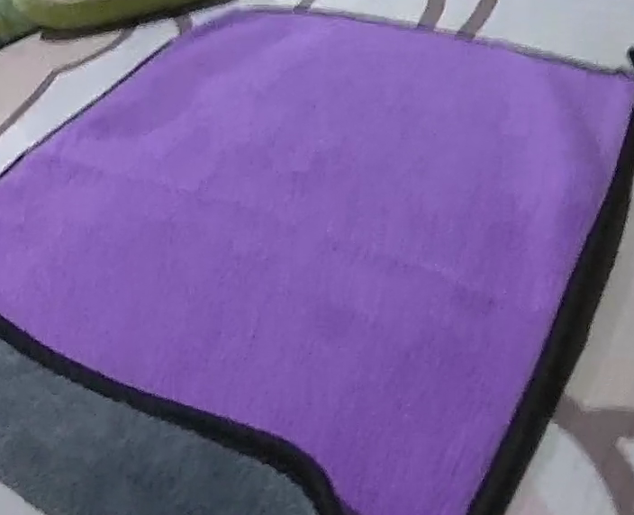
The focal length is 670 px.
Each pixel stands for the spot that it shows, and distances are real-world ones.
distance from point (155, 40) to point (572, 365):
0.356 metres.
distance from point (551, 257) to point (56, 121):
0.294 metres.
distance from camera to point (422, 347):
0.219 metres.
which nearer point (139, 33) or point (56, 121):
Point (56, 121).
depth reading for point (551, 257):
0.239 metres.
point (155, 40) depth from viewpoint:
0.442 metres.
estimated depth of point (30, 459):
0.201 metres.
point (572, 365) depth value:
0.211 metres.
